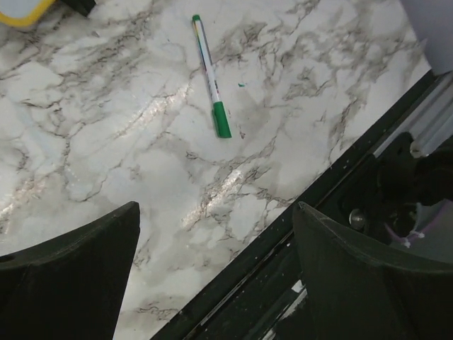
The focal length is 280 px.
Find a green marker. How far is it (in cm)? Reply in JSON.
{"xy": [221, 122], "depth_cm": 31.0}
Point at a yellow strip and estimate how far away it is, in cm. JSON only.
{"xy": [27, 20], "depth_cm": 21.8}
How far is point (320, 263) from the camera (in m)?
0.105
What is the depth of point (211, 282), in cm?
30.4
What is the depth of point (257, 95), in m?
0.343
